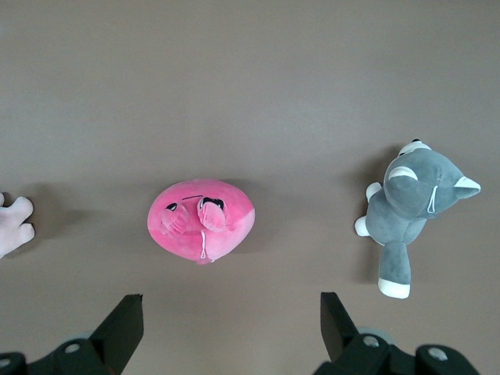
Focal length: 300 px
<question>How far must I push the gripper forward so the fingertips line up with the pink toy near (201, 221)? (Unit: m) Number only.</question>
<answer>0.278</answer>
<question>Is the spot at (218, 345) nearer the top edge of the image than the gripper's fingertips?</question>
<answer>no</answer>
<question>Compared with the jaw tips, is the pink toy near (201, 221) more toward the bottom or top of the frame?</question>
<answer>top</answer>
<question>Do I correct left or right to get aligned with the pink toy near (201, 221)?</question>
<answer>left</answer>
